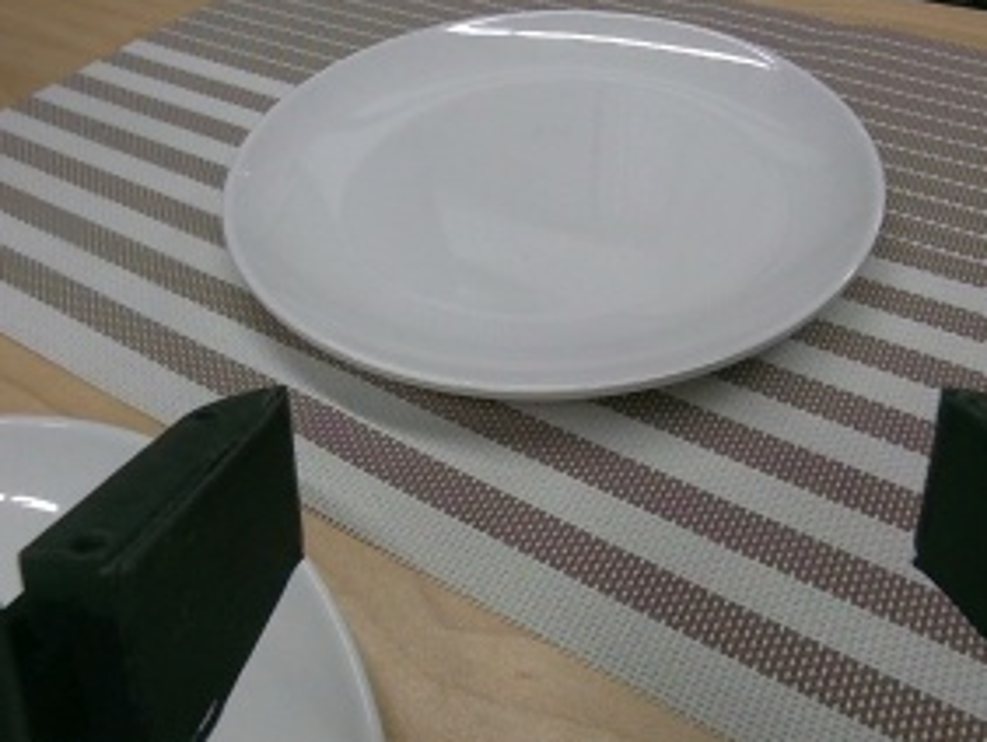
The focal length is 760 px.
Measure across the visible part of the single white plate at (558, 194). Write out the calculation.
Actual span: about 19.2 cm
Edge pixels: (225, 204), (883, 204)
Span in pixels = 883 - 225 = 658 px
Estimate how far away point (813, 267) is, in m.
0.205
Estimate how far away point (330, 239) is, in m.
0.236
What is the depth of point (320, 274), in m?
0.221
